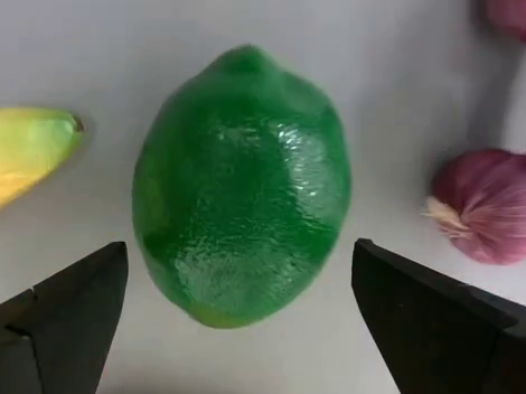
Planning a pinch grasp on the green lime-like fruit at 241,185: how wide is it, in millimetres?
63
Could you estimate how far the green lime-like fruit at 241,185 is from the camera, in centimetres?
9.1
